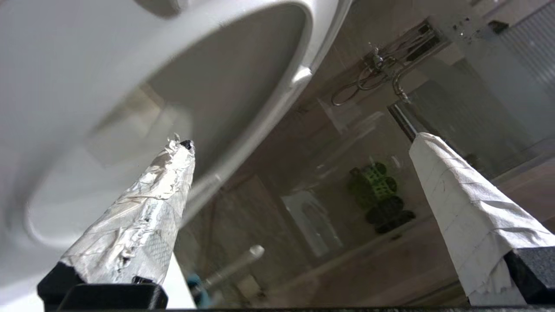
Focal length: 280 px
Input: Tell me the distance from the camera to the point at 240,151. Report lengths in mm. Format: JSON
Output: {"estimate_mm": 427}
